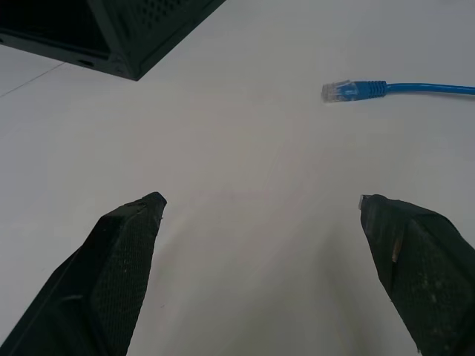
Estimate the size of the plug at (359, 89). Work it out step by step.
Actual size ≈ 4.3 cm
Opposite edges: (321, 92), (387, 87)
Apparent size = √((387 - 321)² + (92 - 87)²) = 66 px
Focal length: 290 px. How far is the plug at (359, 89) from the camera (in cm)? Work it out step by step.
Distance from the camera = focal length × actual size / apparent size = 290 × 4.3 / 66 = 18.9 cm
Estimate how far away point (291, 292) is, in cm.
12.5
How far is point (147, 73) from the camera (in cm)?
25.2
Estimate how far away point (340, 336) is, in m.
0.10
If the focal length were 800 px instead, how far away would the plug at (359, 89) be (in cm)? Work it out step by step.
Distance from the camera = focal length × actual size / apparent size = 800 × 4.3 / 66 = 52.1 cm
